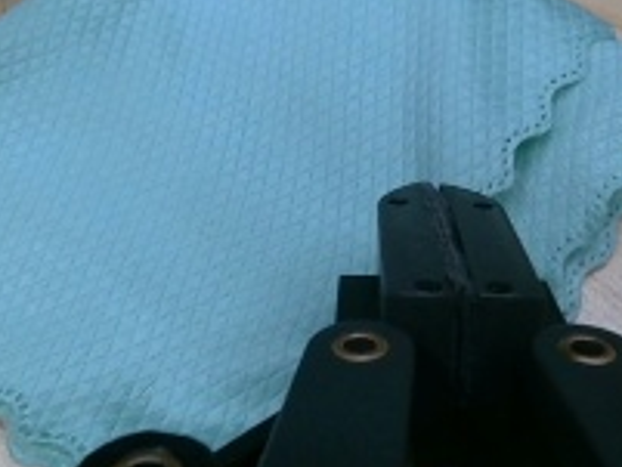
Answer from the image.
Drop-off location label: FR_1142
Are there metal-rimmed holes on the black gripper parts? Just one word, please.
Yes
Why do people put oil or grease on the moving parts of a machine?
Lubricant reduces friction and wear, so the parts move smoothly and last longer.
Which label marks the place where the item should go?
The item should go to the location labelled FR_1142.
What distance is the cloth near (190,159) from the camera at?
14 cm or so.
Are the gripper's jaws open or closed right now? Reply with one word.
Closed
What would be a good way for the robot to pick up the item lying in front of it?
Pinch a raised fold or a loose edge gently and lift slowly so the fabric doesn't slip or snag.
